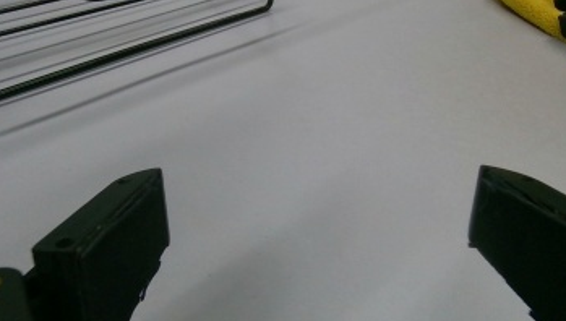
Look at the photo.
(1) From where the camera stands, is point (193, 159) or the cloth at (539, 0) closer?
Solution: Point (193, 159)
(2) how much further is point (537, 15) than point (258, 89) from the cam
Solution: 7.8 cm
(3) What distance separates point (258, 89) from the cloth at (539, 0)?
Solution: 26.2 cm
